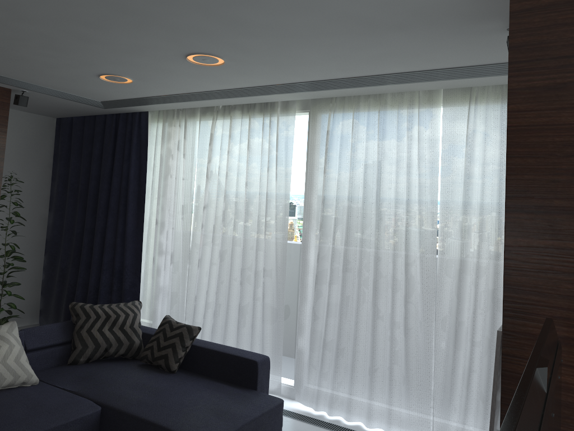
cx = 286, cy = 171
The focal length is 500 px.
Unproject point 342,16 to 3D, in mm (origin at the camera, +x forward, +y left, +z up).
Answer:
(2410, -269, 752)

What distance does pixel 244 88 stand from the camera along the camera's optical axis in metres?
3.96

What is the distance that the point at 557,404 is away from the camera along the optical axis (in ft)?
4.27

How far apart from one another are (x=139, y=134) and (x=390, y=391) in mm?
3531

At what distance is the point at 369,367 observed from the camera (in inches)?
149

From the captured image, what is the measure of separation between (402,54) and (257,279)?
2.42m

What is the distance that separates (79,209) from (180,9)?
12.7 feet

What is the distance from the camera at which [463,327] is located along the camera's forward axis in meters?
3.46

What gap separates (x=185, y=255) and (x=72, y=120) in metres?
2.36

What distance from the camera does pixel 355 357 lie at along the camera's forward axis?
382 cm

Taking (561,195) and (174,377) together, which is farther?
(174,377)

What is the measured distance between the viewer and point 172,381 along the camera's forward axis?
3.54 metres

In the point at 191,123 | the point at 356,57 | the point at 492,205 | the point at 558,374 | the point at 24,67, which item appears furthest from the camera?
the point at 191,123

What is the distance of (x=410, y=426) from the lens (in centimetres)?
357

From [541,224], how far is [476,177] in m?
1.82

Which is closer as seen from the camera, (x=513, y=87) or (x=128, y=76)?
(x=513, y=87)

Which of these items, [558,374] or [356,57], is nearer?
[558,374]

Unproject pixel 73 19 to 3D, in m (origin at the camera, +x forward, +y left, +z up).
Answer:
(2.67, 1.15, 0.81)

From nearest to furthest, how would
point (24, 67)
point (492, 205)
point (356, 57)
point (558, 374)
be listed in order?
point (558, 374), point (356, 57), point (492, 205), point (24, 67)

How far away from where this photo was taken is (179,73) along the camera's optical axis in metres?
3.64

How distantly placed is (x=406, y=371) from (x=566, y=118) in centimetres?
246

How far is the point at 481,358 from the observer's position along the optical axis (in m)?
3.42

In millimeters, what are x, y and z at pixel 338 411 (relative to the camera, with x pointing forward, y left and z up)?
(3886, -407, -1880)
